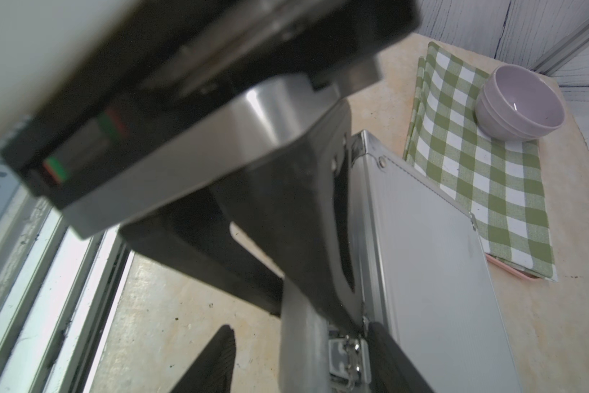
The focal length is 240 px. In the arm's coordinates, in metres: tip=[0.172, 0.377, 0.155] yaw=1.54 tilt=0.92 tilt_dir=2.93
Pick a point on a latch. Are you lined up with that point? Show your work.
Latch: at (345, 357)
Where the gripper would land if lowered straight down: (303, 328)
Error right in the picture ≈ 0.014 m
Error up in the picture ≈ -0.008 m
Picture right, in the arm's axes = (cos(yaw), sin(yaw)) = (cos(1.54), sin(1.54)) = (0.031, 1.000)
Picture up, in the arm's axes = (-sin(yaw), cos(yaw)) = (-1.000, 0.031)
Move = error right * picture right + error up * picture up = 0.014 * (0.031, 1.000) + (-0.008) * (-1.000, 0.031) = (0.008, 0.014) m
Goal = tip + move = (0.172, 0.377) + (0.008, 0.014) = (0.180, 0.391) m
Length of the move = sqrt(0.008^2 + 0.014^2) = 0.016 m
Lined up (within 0.02 m)? 0.016 < 0.02, so yes
